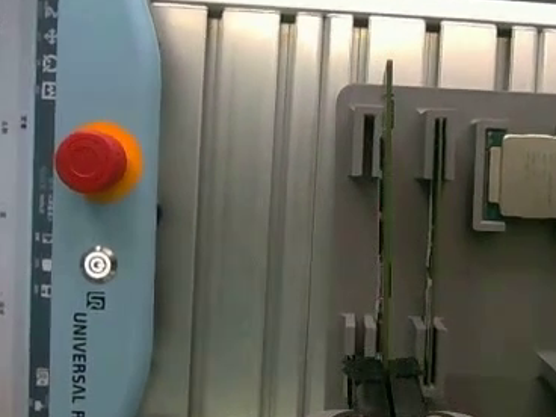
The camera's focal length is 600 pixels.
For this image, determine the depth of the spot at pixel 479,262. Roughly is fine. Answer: 31 centimeters.
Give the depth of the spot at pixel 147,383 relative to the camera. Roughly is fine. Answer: 34 centimeters.
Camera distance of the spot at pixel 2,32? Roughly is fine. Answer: 30 centimeters.
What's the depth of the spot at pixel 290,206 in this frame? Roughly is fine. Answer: 33 centimeters.
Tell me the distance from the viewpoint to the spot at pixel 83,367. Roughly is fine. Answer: 31 centimeters.
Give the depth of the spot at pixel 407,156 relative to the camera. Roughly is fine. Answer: 31 centimeters.
